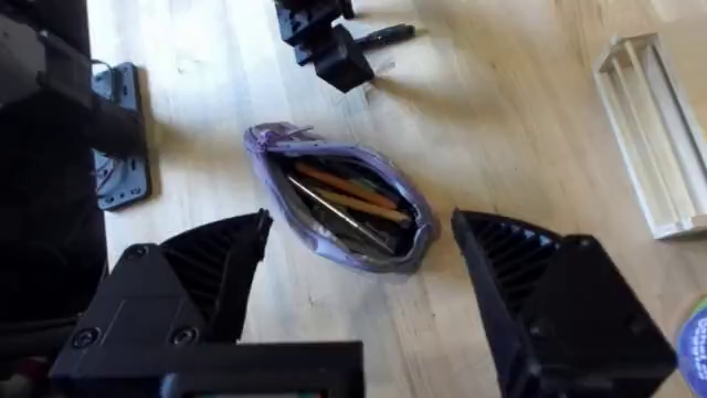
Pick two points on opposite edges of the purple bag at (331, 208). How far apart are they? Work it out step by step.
Actual size ~ 10.3 cm
Opposite edges: (315, 252), (355, 145)
Apparent size = sqrt((355 - 315)**2 + (252 - 145)**2) = 114 px
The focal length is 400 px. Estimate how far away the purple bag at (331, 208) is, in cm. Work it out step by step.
Distance = focal length * actual size / apparent size = 400 * 10.3 / 114 = 36.1 cm
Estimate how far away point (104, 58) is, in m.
0.589
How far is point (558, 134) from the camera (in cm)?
41.7
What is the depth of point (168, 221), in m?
0.494
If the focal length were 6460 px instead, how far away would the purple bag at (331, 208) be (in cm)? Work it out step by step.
Distance = focal length * actual size / apparent size = 6460 * 10.3 / 114 = 583.7 cm
